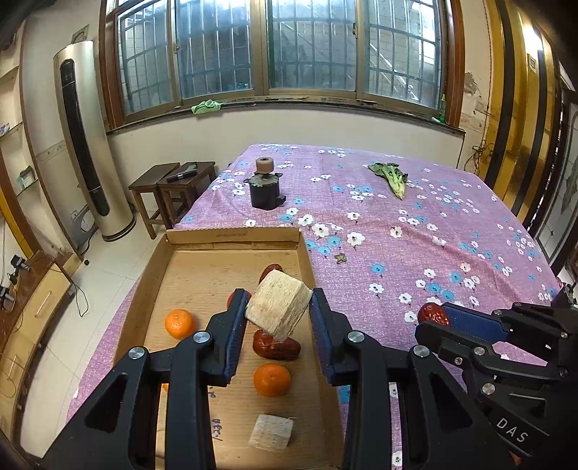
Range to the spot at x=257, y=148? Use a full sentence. The spot at x=257, y=148 has a depth from the camera of 27.6 inches.
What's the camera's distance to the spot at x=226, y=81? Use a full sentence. The spot at x=226, y=81 sits 50.9 inches from the camera.
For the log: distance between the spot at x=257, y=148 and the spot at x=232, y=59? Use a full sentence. The spot at x=232, y=59 lies at a distance from the spot at x=257, y=148 of about 43.5 inches.
